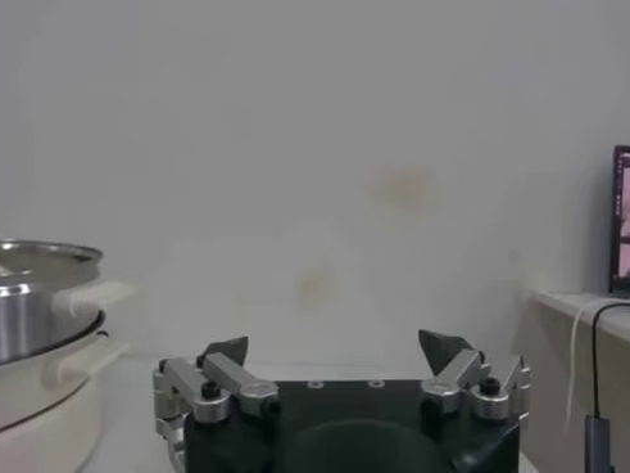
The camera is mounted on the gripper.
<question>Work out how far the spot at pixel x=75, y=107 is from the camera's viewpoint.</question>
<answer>28.9 inches.</answer>
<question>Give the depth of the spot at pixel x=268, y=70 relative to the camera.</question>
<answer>28.4 inches.</answer>
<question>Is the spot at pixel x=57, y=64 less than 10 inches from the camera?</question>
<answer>No.</answer>
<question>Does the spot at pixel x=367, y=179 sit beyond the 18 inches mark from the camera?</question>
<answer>Yes.</answer>
